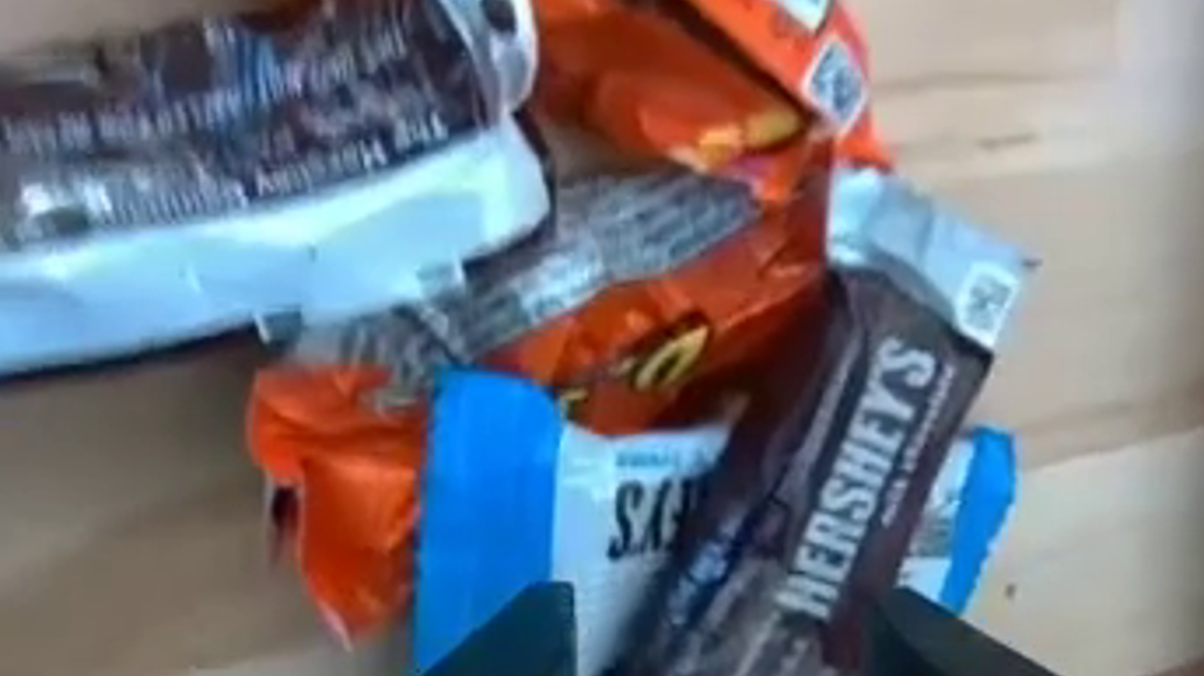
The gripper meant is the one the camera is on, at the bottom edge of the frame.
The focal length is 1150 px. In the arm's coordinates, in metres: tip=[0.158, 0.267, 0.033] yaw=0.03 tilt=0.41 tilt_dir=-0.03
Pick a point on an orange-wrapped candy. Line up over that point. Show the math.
Orange-wrapped candy: at (649, 299)
Where the gripper would land: (690, 590)
Gap right in the picture ≈ 0.000 m
Gap up in the picture ≈ 0.029 m
Picture right, in the arm's axes = (cos(yaw), sin(yaw)) = (cos(0.03), sin(0.03)) = (1.000, 0.030)
Picture up, in the arm's axes = (-sin(yaw), cos(yaw)) = (-0.030, 1.000)
Move = gap right × picture right + gap up × picture up = 0.000 × (1.000, 0.030) + 0.029 × (-0.030, 1.000) = (-0.001, 0.029) m
Goal = tip + move = (0.158, 0.267) + (-0.001, 0.029) = (0.157, 0.296) m
Distance to move = √((-0.001)² + 0.029²) = 0.029 m
Lined up before the move (within 0.02 m)? 0.029 ≥ 0.02, so no
